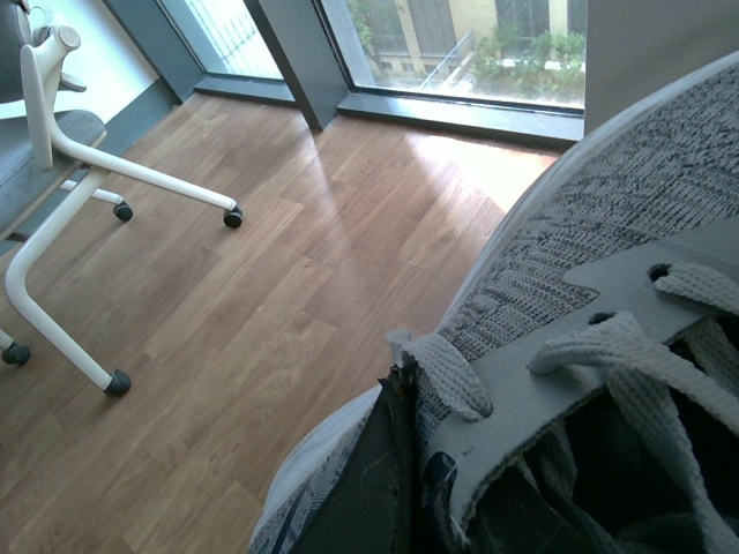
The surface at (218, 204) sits 47.3 in from the camera.
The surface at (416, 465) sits 2.9 in from the camera.
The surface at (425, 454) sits 2.9 in from the camera.
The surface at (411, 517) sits 2.6 in from the camera.
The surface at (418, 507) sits 2.8 in from the camera.
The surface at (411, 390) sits 3.2 in from the camera.
